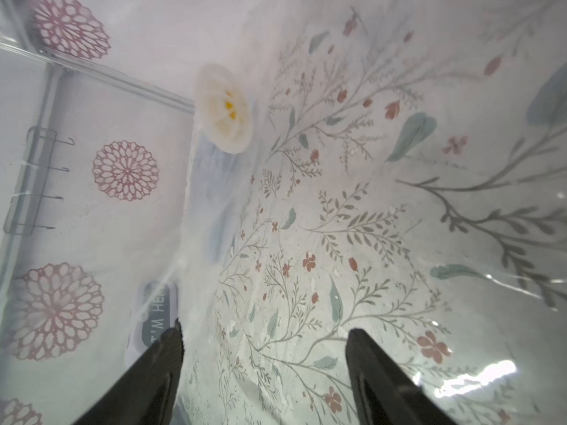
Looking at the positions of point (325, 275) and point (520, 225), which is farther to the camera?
point (325, 275)

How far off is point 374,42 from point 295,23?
15.2 centimetres

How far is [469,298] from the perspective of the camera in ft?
0.41

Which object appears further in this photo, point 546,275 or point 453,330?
point 453,330

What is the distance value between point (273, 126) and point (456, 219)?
23.4 centimetres

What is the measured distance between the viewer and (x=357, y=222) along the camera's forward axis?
185mm

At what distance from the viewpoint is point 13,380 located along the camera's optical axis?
19.54 inches

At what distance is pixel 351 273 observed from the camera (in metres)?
0.18

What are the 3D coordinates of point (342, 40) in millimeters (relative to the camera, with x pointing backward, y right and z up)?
(-223, 53, 149)

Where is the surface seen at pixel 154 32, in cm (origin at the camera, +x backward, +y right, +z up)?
(-53.3, -30.8, 39.8)

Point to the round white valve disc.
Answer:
[223,110]

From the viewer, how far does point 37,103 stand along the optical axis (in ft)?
1.81

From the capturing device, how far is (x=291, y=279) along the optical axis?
0.24 m

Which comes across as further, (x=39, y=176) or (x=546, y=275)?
(x=39, y=176)

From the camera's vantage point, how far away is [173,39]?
1.795ft

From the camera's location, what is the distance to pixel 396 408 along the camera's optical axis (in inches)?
2.65

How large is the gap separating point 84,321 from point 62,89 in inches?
22.90

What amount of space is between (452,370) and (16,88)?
928 mm
